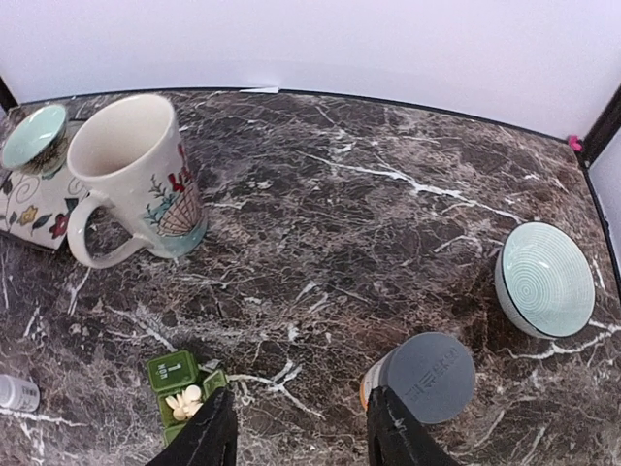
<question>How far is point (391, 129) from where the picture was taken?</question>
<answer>40.2 centimeters</answer>
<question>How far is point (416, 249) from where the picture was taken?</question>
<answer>31.5 centimeters</answer>
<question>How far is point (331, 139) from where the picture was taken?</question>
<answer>39.4 centimeters</answer>
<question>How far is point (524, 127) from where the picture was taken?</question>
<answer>43.5 centimeters</answer>
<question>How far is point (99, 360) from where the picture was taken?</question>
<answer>26.2 centimeters</answer>
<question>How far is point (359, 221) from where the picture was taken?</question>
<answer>33.3 centimeters</answer>
